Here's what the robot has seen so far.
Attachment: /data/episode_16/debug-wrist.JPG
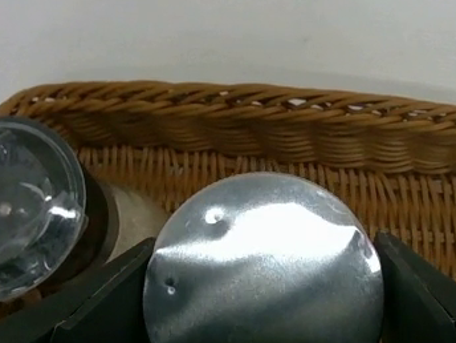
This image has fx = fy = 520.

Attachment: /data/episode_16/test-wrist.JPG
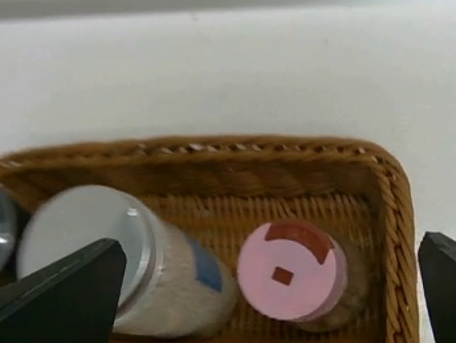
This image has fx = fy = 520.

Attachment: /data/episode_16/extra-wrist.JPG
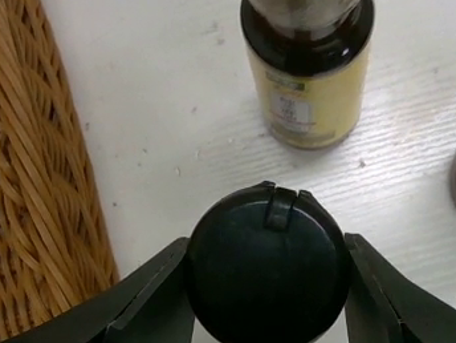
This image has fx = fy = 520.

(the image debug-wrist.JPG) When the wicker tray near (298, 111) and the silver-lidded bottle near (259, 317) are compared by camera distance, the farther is the wicker tray.
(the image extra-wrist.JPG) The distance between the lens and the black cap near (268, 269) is 5.0in.
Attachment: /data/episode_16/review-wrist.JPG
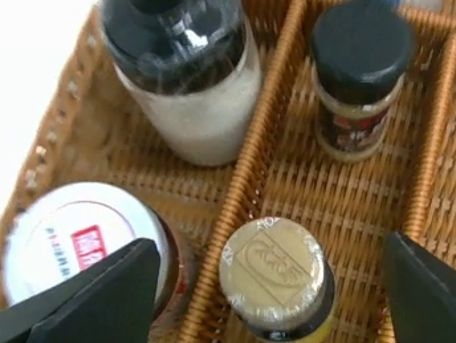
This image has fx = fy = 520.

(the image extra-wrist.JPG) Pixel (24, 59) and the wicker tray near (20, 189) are 2.4in apart.
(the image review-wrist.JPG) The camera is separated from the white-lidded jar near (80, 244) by 8.1in.
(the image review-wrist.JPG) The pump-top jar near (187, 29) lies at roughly 8.0in from the camera.
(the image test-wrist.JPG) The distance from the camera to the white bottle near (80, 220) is 8.9in.
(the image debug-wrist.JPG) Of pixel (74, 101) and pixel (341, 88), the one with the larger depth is pixel (341, 88).
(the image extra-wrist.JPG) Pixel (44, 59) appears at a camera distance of 9.7in.
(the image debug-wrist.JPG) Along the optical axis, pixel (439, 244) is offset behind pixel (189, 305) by 6.0in.
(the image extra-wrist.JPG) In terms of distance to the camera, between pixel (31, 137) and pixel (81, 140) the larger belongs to pixel (81, 140).
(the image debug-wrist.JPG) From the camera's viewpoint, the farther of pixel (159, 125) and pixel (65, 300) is pixel (159, 125).
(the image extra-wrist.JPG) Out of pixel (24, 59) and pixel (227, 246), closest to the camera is pixel (227, 246).
